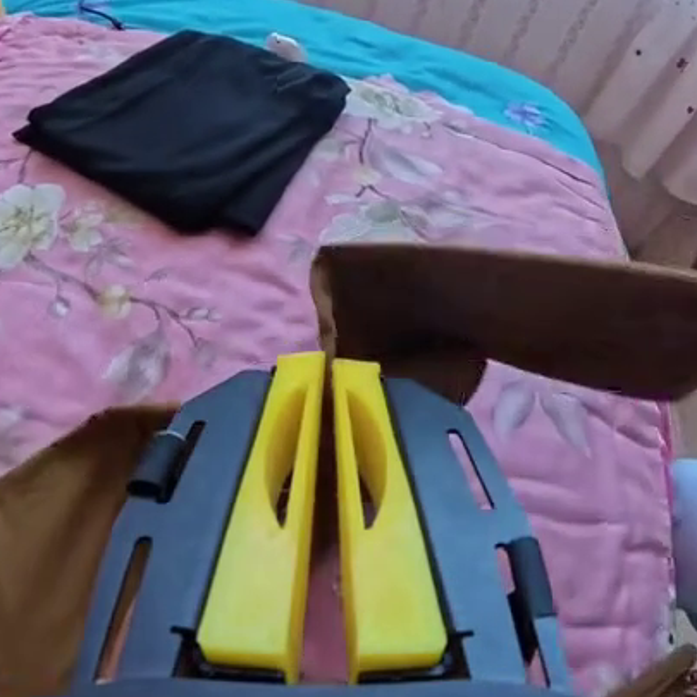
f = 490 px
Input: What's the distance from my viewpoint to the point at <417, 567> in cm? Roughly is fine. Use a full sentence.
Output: The camera is separated from the point at <417, 567> by 7 cm.
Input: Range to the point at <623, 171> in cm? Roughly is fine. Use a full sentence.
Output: The distance between the camera and the point at <623, 171> comes out to 138 cm.
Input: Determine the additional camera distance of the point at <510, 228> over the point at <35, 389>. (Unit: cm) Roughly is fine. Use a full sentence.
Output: Measured from the camera, the point at <510, 228> sits behind the point at <35, 389> by 22 cm.
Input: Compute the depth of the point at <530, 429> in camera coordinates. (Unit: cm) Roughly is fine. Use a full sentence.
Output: The z-distance from the camera to the point at <530, 429> is 36 cm.
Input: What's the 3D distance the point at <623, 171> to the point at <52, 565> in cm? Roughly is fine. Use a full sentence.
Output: The Euclidean distance from the point at <623, 171> to the point at <52, 565> measures 172 cm.
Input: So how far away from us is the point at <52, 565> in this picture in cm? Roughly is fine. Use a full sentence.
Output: By my estimate, the point at <52, 565> is 23 cm from the camera.
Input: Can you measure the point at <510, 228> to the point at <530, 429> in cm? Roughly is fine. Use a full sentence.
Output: Measured point to point, the point at <510, 228> and the point at <530, 429> are 24 cm apart.
